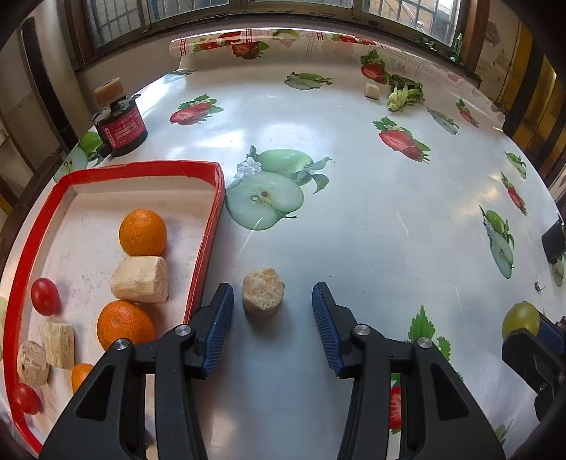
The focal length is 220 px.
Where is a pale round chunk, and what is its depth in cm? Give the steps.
Position in the image: (263, 291)
Opposite edges: (242, 292), (284, 292)
Apparent span = 284 - 242 = 42 px
Physical span ~ 2.2 cm
Distance from the camera = focal length * physical span / apparent span = 220 * 2.2 / 42 = 11.5 cm
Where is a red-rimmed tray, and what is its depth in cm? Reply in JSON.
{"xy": [209, 226], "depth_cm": 12.3}
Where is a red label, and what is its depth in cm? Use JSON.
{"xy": [122, 127], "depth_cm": 18.1}
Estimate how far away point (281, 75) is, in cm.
31.4
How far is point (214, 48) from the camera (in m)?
0.32
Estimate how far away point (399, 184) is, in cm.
17.4
